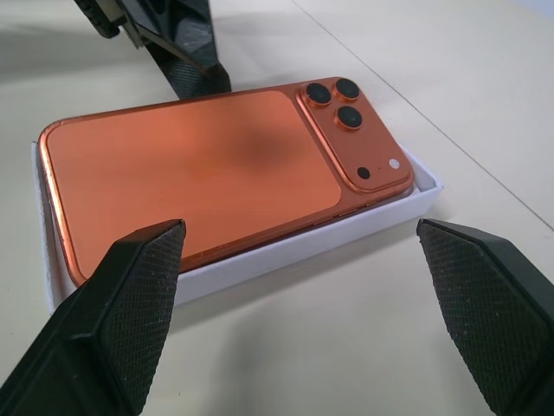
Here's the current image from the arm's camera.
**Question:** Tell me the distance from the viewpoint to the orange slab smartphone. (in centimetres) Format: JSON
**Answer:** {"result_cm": 15.7}

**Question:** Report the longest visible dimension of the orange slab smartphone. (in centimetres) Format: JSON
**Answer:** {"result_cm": 16.5}

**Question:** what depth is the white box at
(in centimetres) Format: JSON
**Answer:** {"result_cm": 14.0}

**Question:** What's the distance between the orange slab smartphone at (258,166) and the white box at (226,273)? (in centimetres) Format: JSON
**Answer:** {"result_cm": 5.0}

